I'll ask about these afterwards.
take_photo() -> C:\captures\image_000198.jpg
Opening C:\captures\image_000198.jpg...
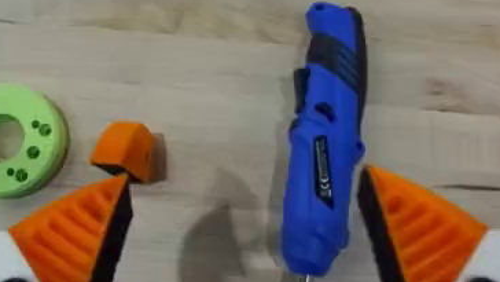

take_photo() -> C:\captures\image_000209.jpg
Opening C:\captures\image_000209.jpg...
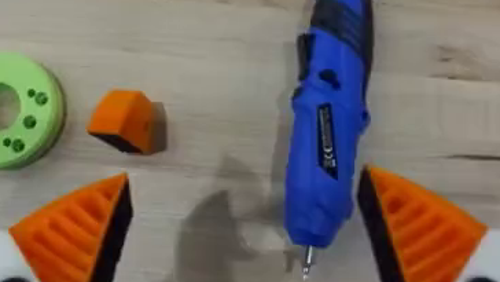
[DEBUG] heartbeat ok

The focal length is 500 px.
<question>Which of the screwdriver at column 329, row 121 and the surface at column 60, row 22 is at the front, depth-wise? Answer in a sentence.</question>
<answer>The screwdriver at column 329, row 121 is nearer.</answer>
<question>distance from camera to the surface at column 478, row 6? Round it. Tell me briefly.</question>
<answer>Approximately 41 cm.</answer>
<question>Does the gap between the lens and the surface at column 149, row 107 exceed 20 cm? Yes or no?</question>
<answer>Yes</answer>
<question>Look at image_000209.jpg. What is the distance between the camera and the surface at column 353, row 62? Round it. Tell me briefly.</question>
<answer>Close to 36 cm.</answer>
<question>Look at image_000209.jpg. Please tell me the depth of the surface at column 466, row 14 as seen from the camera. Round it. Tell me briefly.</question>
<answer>Somewhere near 40 cm.</answer>
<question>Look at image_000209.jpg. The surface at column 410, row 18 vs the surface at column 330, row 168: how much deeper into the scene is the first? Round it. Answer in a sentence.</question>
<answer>It's 7 cm farther away.</answer>
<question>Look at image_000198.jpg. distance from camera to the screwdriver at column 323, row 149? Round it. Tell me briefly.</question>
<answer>Maybe 35 cm.</answer>
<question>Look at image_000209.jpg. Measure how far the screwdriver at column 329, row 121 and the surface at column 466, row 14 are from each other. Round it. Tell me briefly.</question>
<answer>Somewhere around 16 cm.</answer>
